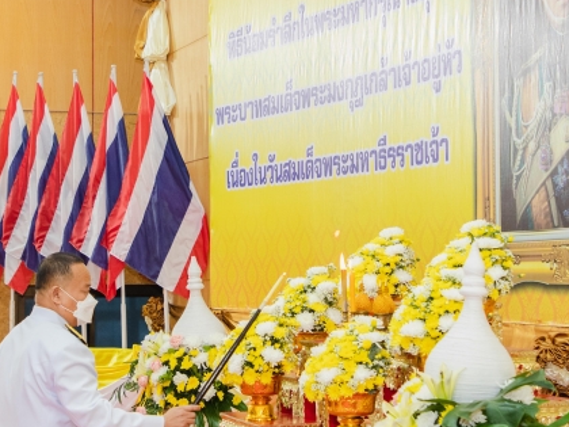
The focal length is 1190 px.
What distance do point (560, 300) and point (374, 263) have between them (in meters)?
0.72

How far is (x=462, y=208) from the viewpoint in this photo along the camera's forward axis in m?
5.09

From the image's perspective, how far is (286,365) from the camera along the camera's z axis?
4.64 metres

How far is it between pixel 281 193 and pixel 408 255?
1.98 meters

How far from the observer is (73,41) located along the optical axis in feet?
29.9

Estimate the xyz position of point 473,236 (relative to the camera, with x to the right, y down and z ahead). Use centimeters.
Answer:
(68, 8, 429)

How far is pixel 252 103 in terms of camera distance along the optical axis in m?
6.88

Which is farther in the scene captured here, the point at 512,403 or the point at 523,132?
the point at 523,132

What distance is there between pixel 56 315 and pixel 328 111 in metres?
2.47

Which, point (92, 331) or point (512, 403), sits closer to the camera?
point (512, 403)

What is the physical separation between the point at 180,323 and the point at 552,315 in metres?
1.75

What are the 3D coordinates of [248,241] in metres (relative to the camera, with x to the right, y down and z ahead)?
(-0.21, 0.16, 6.85)

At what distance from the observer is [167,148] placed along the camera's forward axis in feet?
23.7

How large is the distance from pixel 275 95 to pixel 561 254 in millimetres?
2518

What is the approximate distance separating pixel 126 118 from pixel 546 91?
5247 mm

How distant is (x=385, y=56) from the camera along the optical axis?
18.6 ft

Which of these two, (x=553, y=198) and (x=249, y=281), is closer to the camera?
(x=553, y=198)

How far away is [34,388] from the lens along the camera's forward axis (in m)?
3.95

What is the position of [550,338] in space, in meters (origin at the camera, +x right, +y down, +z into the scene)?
(1.00, 0.47, 4.50)

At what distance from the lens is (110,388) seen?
7.62 m

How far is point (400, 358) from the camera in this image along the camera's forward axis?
436 centimetres

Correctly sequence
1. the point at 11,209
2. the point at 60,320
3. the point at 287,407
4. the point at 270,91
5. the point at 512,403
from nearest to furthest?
the point at 512,403 → the point at 60,320 → the point at 287,407 → the point at 270,91 → the point at 11,209

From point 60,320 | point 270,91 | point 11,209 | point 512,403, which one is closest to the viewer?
point 512,403
